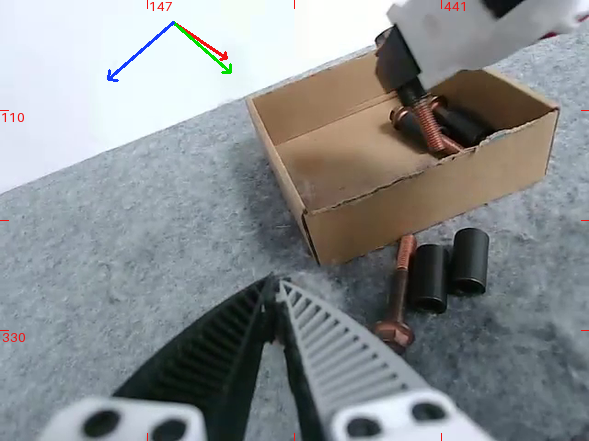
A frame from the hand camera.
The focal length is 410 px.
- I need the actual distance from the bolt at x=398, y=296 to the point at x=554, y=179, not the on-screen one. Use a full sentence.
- Going straight from the bolt at x=398, y=296 to the point at x=554, y=179 covers 12.7 cm.
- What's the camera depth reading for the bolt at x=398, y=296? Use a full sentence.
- Seen from the camera, the bolt at x=398, y=296 lies at a depth of 21.5 cm.
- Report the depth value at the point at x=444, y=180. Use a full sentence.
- Seen from the camera, the point at x=444, y=180 lies at a depth of 22.6 cm.
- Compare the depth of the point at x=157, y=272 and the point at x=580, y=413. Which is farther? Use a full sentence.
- Depth comparison of the point at x=157, y=272 and the point at x=580, y=413: the farther is the point at x=157, y=272.
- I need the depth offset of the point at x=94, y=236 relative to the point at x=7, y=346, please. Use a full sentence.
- Subtracting the depth of the point at x=7, y=346 from that of the point at x=94, y=236 gives 6.2 cm.
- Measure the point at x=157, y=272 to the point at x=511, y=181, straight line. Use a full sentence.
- In the real scene, the point at x=157, y=272 and the point at x=511, y=181 are separated by 23.5 cm, point to point.
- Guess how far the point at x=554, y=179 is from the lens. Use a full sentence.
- In camera coordinates, the point at x=554, y=179 has a depth of 25.3 cm.
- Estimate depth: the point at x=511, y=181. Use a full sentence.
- Judging by eye, the point at x=511, y=181 is 24.5 cm from the camera.
